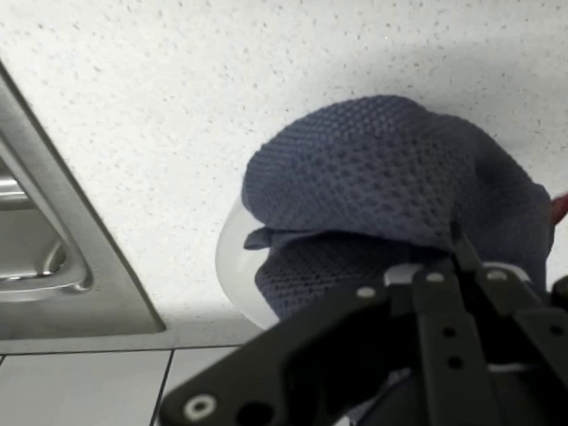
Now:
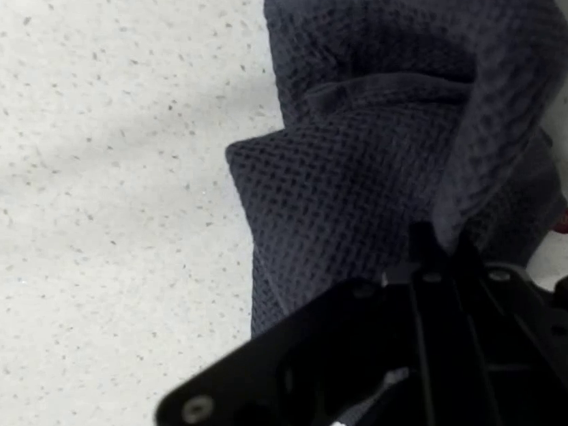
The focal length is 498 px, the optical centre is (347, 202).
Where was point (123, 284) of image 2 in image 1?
out of view
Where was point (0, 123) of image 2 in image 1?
out of view
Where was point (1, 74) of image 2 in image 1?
out of view
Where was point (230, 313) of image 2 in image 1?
out of view
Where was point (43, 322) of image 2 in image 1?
out of view
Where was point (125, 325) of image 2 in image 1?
out of view
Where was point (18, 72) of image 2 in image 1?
out of view
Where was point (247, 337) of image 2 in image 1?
out of view
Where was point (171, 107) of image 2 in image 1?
out of view
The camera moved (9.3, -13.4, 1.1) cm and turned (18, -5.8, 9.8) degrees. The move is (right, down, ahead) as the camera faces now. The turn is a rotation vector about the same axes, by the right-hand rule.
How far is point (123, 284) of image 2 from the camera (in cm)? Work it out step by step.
Match in image 1: out of view, so can't triangulate
Estimated depth: about 26.7 cm
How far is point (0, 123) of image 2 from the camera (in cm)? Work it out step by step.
Match in image 1: out of view, so can't triangulate
Estimated depth: about 22.8 cm
